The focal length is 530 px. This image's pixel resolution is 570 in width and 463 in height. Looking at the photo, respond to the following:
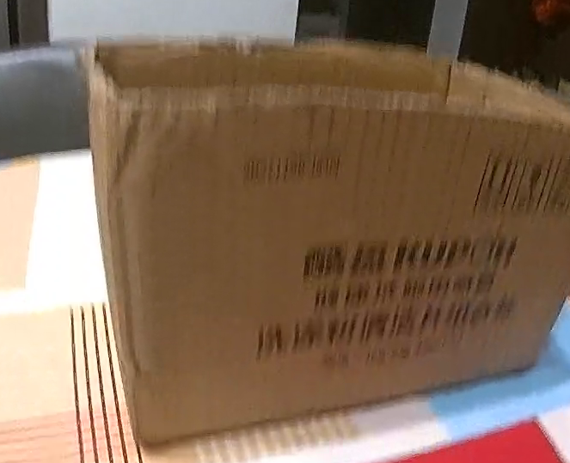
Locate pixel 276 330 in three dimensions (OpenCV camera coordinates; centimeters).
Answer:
(-0.3, 3.8, 20.2)

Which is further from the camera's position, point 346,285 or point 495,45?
point 495,45

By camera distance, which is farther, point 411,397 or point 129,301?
point 411,397

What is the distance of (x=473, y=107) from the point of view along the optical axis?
18.4 cm

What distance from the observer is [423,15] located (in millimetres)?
2578

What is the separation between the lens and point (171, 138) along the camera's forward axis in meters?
0.15

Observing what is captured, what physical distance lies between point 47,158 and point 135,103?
0.40m

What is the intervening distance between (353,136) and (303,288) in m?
0.06

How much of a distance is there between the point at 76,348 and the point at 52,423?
0.06m

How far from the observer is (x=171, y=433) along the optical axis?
21.2 centimetres

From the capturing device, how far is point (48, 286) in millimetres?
317

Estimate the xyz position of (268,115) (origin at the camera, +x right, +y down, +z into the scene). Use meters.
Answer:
(-0.005, -0.036, 0.159)

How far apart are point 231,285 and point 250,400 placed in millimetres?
64

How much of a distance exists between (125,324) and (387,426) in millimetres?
142

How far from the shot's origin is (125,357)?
0.19 m

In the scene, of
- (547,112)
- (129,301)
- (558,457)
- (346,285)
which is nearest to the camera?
(129,301)

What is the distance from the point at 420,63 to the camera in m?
0.33

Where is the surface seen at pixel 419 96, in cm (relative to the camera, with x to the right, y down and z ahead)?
(8.9, -9.3, 33.8)

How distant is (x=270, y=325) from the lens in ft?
0.66

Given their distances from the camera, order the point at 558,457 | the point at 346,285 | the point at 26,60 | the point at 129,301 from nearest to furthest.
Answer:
the point at 129,301, the point at 346,285, the point at 558,457, the point at 26,60

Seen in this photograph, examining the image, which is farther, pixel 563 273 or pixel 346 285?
pixel 563 273

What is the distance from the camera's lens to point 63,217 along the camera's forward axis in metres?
0.40

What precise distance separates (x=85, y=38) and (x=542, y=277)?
46.14 inches
